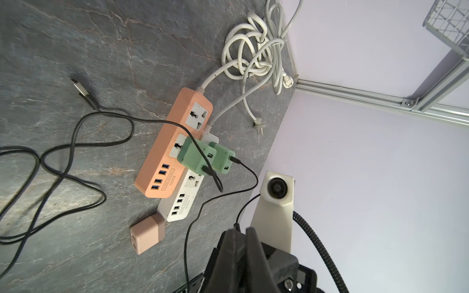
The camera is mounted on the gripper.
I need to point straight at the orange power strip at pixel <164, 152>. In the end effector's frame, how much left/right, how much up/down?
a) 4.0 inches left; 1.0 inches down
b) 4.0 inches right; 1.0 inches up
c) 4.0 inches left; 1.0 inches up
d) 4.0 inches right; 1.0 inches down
a
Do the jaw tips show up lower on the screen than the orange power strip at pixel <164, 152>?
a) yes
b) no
a
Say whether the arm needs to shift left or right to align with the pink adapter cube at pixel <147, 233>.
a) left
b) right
a
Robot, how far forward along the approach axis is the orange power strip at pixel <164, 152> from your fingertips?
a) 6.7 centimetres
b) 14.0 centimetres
b
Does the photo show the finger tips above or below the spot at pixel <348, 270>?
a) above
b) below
a
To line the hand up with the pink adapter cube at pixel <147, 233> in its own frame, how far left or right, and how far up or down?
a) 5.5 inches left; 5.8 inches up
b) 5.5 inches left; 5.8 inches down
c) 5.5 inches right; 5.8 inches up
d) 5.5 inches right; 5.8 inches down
b
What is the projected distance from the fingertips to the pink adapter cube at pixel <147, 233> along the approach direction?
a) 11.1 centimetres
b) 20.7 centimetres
a
